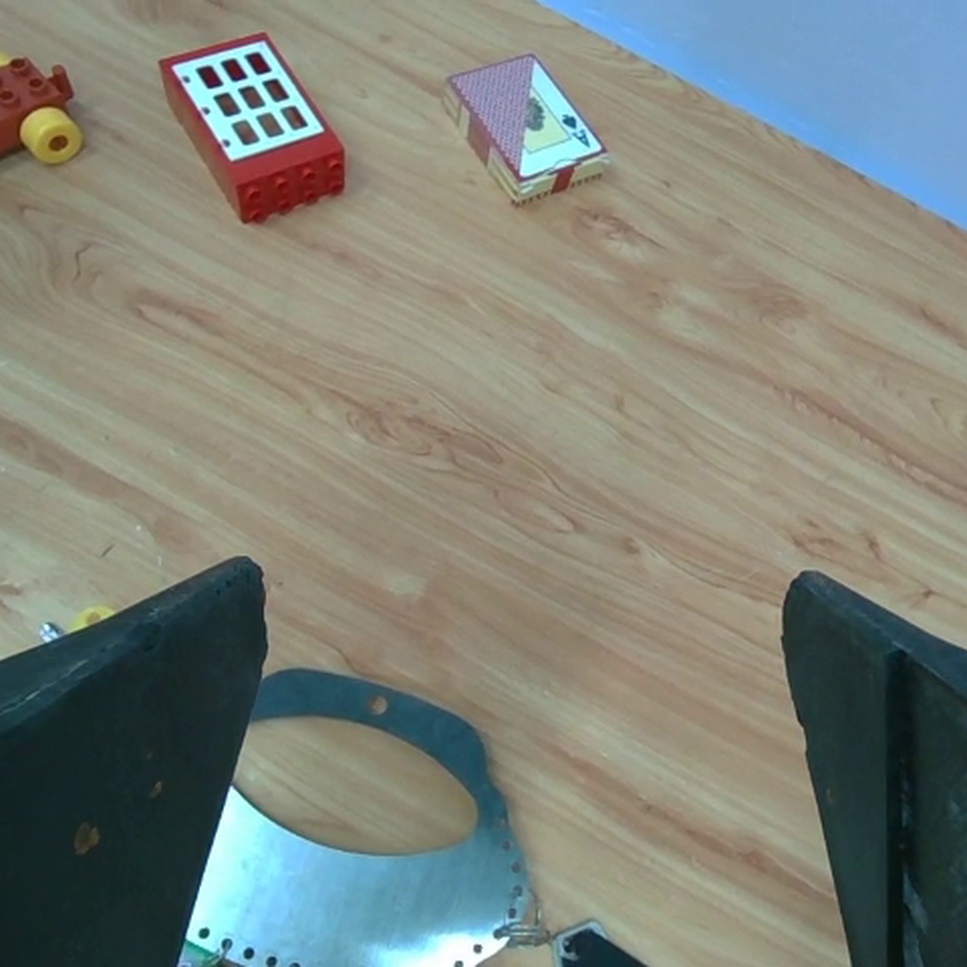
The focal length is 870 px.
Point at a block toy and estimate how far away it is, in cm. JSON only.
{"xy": [266, 142], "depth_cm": 46.4}
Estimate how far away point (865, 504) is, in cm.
49.0
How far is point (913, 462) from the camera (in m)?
0.509
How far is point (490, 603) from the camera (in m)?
0.423
